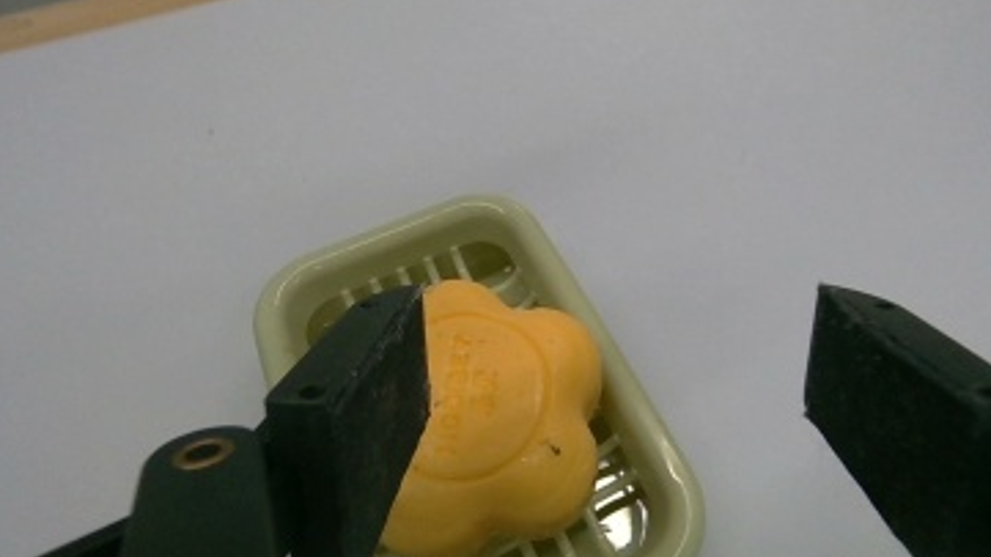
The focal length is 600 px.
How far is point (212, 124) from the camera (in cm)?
24.0
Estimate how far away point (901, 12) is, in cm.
28.1
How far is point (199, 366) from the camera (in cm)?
18.7
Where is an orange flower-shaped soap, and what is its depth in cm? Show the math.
Position in the image: (500, 478)
Edges: (482, 547), (523, 312)
Size in the image = √((523 − 482)² + (547 − 312)²) = 239 px
True size ≈ 5.2 cm
Depth = focal length × true size ÷ size in the image = 600 × 5.2 ÷ 239 = 13.1 cm
